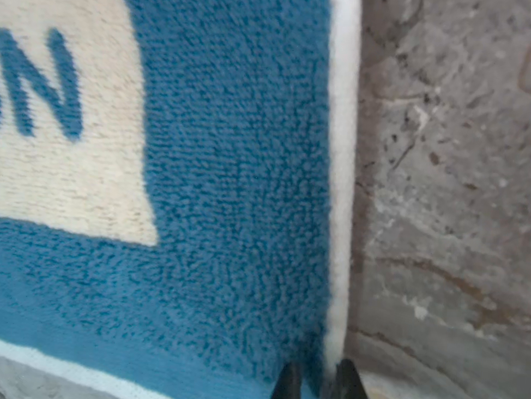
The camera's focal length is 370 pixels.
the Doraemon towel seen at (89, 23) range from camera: 81 mm
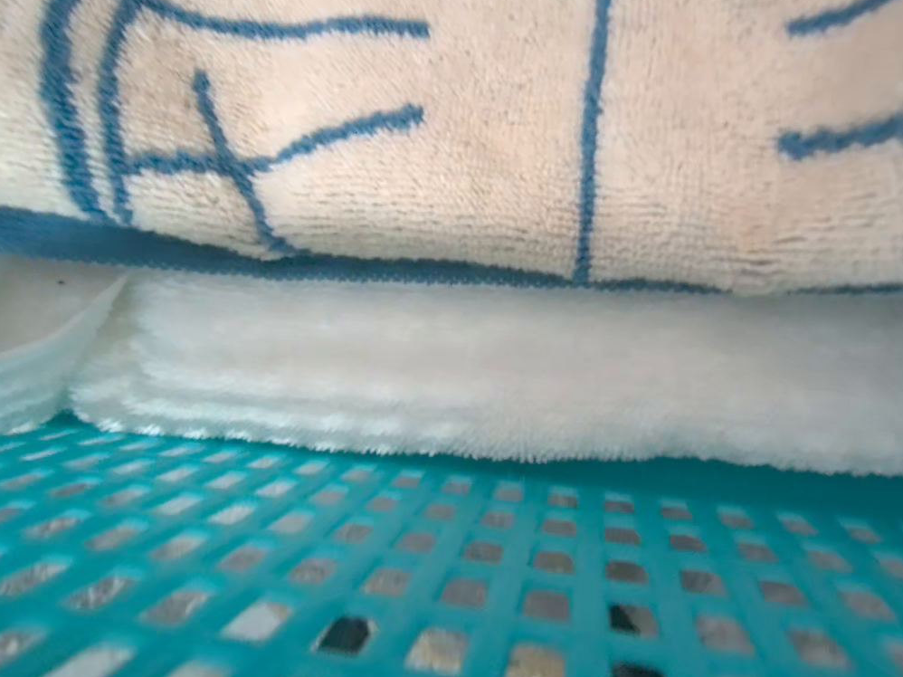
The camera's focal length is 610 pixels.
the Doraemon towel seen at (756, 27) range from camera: 94 mm
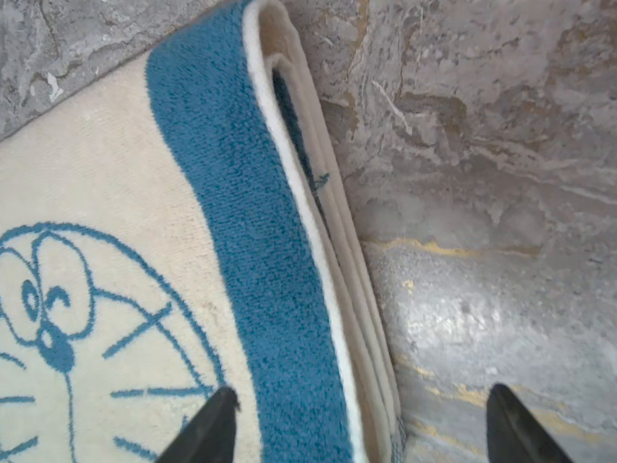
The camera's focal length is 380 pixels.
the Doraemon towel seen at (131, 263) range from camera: 171 mm
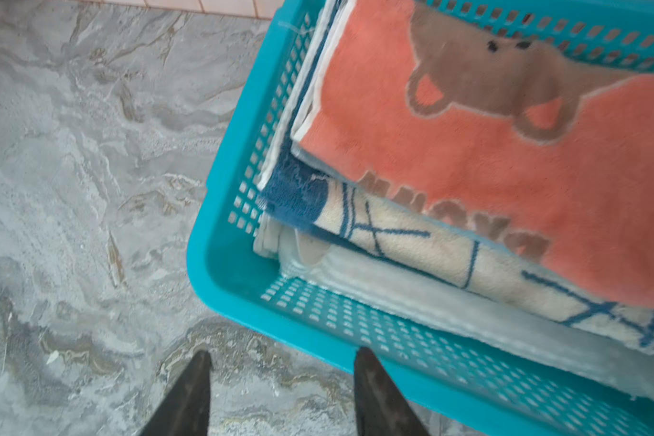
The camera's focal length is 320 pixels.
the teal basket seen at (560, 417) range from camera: 170 mm
